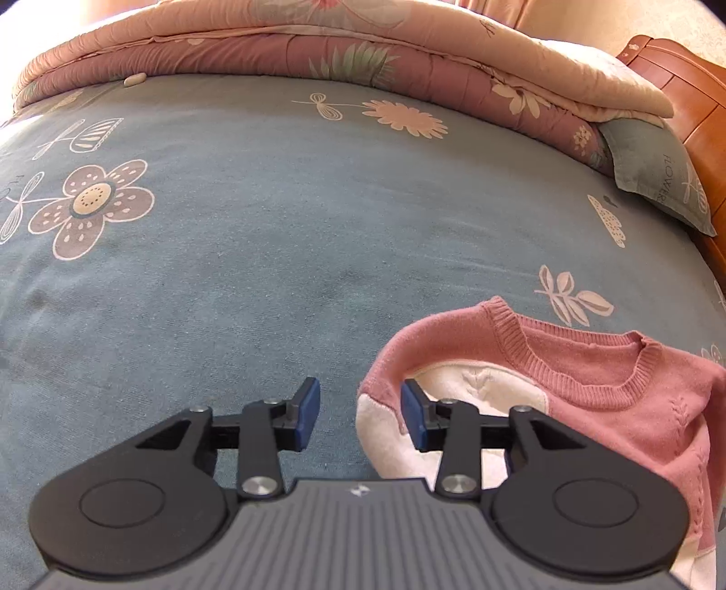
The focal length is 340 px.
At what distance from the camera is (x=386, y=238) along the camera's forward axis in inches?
12.27

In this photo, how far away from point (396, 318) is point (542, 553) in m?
0.227

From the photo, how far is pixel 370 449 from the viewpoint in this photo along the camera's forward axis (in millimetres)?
170

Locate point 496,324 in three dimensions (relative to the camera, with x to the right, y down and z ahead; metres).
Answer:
(0.108, 0.014, 0.252)

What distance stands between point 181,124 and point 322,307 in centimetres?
37.7

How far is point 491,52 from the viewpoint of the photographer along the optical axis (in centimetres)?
50.9

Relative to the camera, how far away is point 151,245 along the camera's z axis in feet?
0.840

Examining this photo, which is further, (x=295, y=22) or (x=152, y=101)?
(x=295, y=22)

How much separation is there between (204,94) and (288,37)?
0.217m

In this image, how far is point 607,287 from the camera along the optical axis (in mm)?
348

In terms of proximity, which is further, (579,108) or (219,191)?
(579,108)

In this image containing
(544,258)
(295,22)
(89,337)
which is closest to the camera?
(89,337)

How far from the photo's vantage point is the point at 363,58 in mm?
535

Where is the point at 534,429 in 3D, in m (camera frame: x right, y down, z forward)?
(0.049, 0.034, 0.081)

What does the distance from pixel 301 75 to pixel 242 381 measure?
2.053ft

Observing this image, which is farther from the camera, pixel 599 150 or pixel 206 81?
pixel 599 150

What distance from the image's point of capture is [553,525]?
0.140 ft

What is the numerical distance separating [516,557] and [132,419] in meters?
0.219

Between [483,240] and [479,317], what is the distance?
0.133 m

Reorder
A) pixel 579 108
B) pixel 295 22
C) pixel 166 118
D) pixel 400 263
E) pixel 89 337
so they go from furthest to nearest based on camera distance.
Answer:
pixel 579 108, pixel 295 22, pixel 166 118, pixel 400 263, pixel 89 337

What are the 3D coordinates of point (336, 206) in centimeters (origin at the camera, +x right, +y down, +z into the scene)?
(-2.3, -9.9, 32.4)

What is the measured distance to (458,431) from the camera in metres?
0.085

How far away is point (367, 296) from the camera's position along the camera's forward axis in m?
0.270
